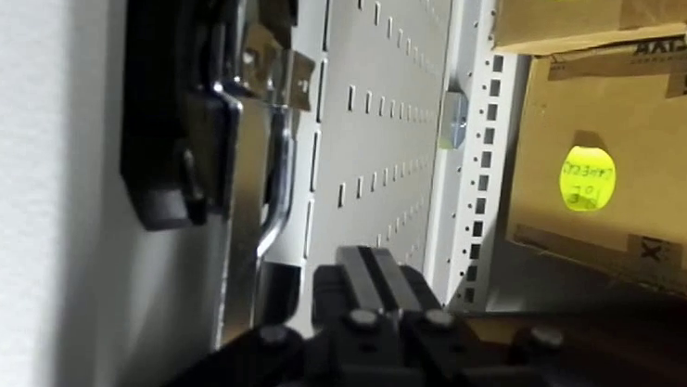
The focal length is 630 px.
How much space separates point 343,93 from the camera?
0.23 m

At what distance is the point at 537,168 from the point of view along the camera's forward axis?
67.4 centimetres

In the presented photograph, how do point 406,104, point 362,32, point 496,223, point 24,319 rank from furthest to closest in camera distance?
1. point 496,223
2. point 406,104
3. point 362,32
4. point 24,319

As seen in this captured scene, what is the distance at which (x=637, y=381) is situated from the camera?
0.389 ft

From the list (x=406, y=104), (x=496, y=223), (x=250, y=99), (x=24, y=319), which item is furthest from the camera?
(x=496, y=223)

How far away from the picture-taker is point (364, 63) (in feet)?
0.87

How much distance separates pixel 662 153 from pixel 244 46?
19.52 inches

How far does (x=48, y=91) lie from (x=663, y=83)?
0.55 meters

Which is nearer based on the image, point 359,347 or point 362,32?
point 359,347

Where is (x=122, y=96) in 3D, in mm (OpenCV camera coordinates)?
(-42, -19, 117)

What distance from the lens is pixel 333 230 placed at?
0.25 metres

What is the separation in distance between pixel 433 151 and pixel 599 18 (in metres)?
0.18

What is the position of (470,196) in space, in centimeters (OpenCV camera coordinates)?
(13.1, 0.4, 70.5)

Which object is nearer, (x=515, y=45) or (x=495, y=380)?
(x=495, y=380)

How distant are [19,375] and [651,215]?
53.8 centimetres

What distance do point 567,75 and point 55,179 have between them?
0.61 metres

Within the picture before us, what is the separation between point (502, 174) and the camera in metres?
0.71

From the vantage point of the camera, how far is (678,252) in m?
0.53

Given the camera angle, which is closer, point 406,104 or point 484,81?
point 406,104

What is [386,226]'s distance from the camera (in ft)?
1.27

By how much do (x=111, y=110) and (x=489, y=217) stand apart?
0.63 meters

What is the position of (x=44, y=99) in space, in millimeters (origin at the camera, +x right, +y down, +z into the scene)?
(-50, -16, 101)

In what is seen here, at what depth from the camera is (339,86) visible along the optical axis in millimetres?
228
